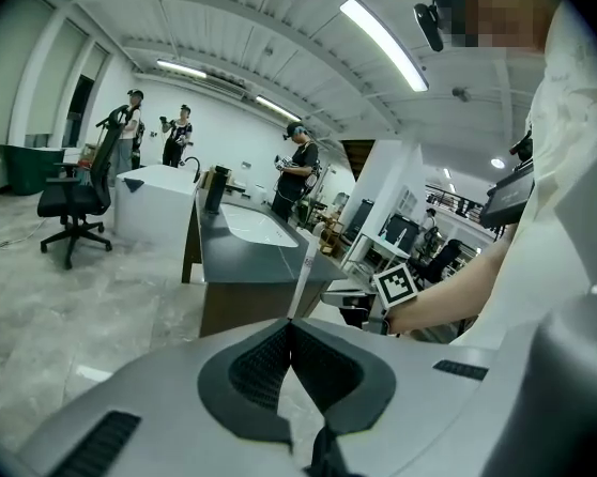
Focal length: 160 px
Give the depth of the surface at (334, 296) relative to the camera. A rough figure will do. Say it as you would aloud. Answer: One foot.
Give the depth of the surface at (412, 252) relative to the camera. A rough figure will do. Say it as you would aloud. Answer: Nine feet.
Give the depth of the surface at (361, 255) relative to the camera. A rough figure will do. Say it as you would aloud. Answer: Nine feet.
Give the depth of the surface at (156, 173) relative to the camera. A rough figure will do. Say it as you would aloud. Answer: Four feet.
